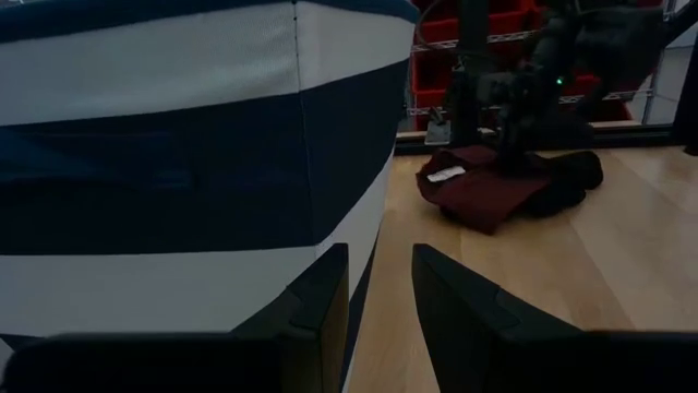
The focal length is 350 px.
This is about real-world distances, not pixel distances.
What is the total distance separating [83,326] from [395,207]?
40.0 centimetres

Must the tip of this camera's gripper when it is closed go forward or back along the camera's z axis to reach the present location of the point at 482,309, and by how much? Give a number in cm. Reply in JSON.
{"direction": "back", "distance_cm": 4.3}

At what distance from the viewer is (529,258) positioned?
38.6cm

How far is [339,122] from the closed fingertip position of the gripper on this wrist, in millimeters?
70

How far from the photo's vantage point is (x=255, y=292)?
0.175 metres

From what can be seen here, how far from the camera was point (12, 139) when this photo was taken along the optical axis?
5.68 inches

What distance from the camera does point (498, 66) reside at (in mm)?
609

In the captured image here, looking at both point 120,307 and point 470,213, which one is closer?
point 120,307

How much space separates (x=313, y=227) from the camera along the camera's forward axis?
6.06 inches

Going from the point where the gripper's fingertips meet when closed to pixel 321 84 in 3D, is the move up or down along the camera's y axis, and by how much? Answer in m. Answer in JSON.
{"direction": "up", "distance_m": 0.061}

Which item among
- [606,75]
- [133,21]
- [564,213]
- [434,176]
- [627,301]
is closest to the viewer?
[133,21]

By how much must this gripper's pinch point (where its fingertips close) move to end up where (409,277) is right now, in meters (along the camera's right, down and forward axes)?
(0.052, 0.064, 0.271)

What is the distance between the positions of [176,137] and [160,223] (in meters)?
0.047

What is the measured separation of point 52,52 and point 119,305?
13.1 cm

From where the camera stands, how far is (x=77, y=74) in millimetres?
127

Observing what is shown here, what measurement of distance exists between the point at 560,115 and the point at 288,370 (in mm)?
522

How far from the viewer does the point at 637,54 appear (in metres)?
0.370

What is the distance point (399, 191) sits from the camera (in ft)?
1.919

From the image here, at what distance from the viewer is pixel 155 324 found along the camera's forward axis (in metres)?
0.198

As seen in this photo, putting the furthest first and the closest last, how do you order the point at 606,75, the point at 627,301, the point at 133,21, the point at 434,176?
the point at 434,176, the point at 606,75, the point at 627,301, the point at 133,21

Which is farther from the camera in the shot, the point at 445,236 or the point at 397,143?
the point at 397,143

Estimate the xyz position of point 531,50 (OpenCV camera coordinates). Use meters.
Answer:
(0.242, -0.201, 0.470)

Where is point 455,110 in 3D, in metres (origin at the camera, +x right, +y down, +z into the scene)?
(0.201, -0.173, 0.683)

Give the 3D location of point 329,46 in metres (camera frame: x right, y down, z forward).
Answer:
(-0.008, -0.056, 0.128)

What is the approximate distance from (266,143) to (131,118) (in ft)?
0.171

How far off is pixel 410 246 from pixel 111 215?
0.334 meters

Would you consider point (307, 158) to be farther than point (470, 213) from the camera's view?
No
